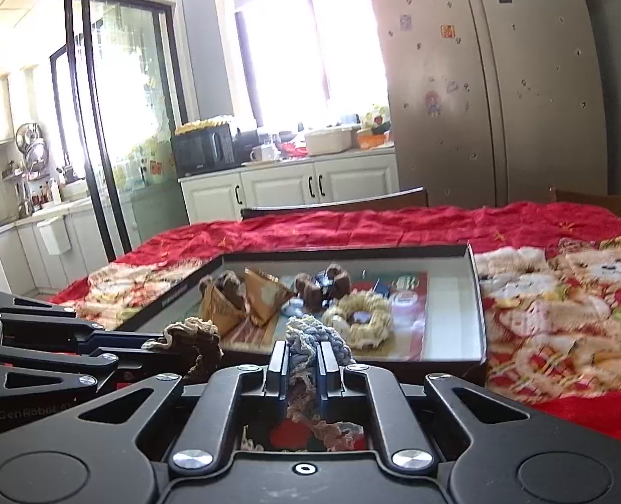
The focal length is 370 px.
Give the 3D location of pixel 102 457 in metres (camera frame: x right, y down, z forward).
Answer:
(-0.034, 0.034, 0.048)

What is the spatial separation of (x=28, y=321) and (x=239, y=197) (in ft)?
6.548

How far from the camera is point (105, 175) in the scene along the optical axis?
1774 millimetres

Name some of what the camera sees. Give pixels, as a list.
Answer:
- black tray (477, 305)
- blue-grey crocheted scrunchie (312, 345)

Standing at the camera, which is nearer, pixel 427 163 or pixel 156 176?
pixel 427 163

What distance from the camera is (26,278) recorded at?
2.924m

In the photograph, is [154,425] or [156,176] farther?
[156,176]

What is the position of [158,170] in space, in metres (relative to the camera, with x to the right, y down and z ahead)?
(-0.957, -0.522, 2.199)

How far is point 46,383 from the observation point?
11.9cm

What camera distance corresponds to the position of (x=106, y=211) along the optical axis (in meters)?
1.860

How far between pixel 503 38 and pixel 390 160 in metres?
0.827

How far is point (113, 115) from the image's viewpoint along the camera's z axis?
6.055ft

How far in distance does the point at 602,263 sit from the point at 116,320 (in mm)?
604

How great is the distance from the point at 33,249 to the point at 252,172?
2.454 metres

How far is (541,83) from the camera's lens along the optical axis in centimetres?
111.0

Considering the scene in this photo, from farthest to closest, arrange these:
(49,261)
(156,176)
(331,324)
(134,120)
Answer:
1. (49,261)
2. (156,176)
3. (134,120)
4. (331,324)

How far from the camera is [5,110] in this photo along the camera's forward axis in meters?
2.738

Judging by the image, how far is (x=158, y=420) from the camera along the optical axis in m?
0.067
